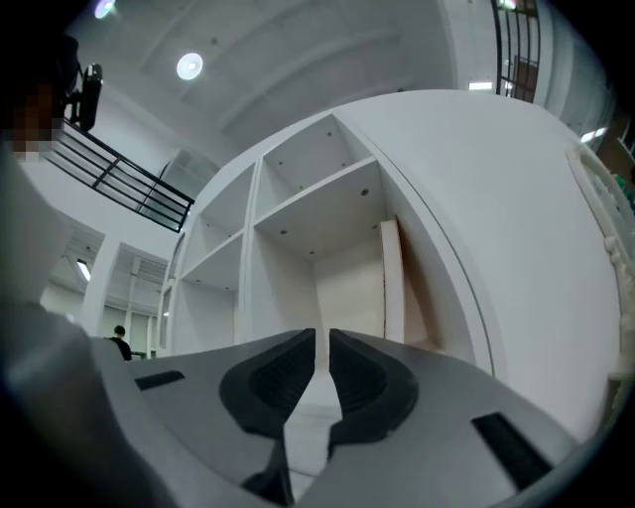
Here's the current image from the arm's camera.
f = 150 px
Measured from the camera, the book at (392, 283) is 21 cm away.
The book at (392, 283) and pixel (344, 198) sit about 17 cm from each other.
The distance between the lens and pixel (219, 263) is 40 cm.
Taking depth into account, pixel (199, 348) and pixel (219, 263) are 33 cm apart.
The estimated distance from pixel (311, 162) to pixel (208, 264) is 48 cm.
